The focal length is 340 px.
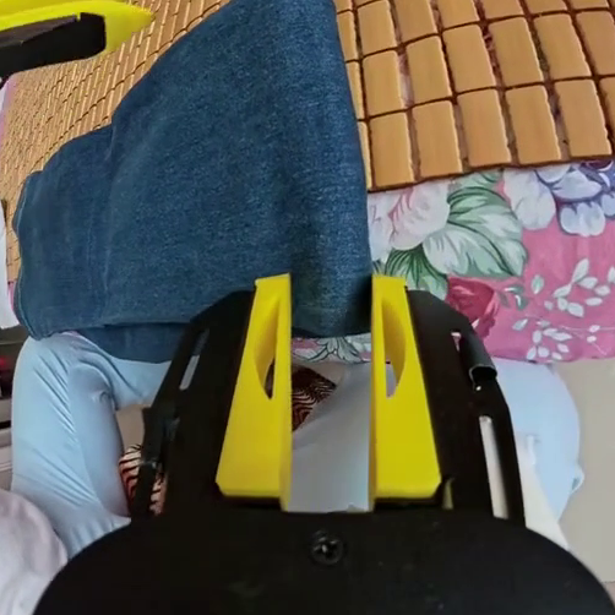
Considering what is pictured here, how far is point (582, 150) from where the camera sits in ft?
0.391

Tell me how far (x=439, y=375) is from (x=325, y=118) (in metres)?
0.136

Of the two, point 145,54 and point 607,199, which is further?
point 145,54

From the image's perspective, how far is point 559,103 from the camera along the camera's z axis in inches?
4.76

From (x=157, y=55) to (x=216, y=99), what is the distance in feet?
0.684

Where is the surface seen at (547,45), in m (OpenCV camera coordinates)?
(0.125, -0.135, 0.117)

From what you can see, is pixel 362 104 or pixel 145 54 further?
pixel 145 54

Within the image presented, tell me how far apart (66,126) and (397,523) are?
0.660m

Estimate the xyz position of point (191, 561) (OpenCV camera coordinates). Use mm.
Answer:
(-19, 41, 45)

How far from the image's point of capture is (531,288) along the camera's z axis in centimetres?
15.2

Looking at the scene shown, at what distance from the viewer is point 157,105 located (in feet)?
0.746

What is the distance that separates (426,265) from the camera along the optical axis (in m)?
0.175

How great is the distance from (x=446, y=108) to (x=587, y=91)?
0.254 feet

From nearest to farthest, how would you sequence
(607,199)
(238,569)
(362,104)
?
(238,569), (607,199), (362,104)

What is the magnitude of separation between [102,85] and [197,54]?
1.025 ft

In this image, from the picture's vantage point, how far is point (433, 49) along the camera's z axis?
149 mm

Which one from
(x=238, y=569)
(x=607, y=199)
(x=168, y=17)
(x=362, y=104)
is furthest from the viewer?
(x=168, y=17)

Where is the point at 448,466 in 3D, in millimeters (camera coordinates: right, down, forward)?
(28, 33, 62)

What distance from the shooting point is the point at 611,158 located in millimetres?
114

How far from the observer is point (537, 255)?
14.5cm

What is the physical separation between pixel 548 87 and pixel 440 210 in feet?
0.293

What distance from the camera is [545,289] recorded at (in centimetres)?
14.8

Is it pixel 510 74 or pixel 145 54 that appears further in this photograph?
pixel 145 54
